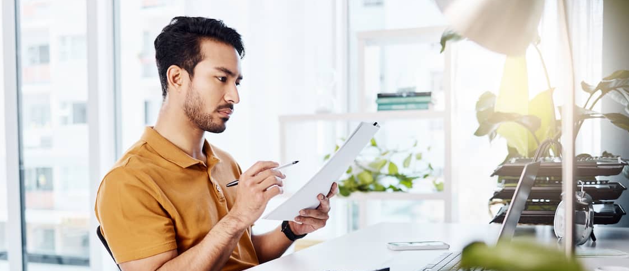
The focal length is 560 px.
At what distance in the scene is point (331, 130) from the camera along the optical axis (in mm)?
3243

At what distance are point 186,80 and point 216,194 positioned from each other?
34cm

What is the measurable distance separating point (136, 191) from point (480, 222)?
1.98 meters

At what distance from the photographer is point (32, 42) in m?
3.27

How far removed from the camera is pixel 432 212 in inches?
124

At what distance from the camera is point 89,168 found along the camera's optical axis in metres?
3.18

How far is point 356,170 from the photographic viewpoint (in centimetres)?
264

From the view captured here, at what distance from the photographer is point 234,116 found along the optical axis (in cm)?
303

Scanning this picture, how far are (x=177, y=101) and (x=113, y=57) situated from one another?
6.13ft

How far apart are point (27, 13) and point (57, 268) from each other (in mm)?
1513

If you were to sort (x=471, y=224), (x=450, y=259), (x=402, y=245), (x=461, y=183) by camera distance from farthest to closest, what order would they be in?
(x=461, y=183) > (x=471, y=224) > (x=402, y=245) > (x=450, y=259)

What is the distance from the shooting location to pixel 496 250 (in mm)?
263

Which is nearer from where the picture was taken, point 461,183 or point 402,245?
point 402,245

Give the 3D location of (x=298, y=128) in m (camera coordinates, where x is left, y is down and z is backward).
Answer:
(0.08, -0.04, -2.87)

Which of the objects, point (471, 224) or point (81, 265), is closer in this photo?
point (471, 224)

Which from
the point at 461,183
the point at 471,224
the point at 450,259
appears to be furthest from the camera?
the point at 461,183

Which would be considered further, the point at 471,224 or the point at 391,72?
the point at 391,72

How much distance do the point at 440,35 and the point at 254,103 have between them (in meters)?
1.08

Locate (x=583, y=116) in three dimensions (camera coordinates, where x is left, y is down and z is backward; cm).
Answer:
(-82, -6, -172)

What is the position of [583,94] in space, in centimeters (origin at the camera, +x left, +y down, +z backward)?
(-106, -16, -223)

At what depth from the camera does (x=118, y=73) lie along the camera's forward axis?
129 inches

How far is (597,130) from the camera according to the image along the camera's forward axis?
2.18 metres

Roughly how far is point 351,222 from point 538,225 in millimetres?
1579
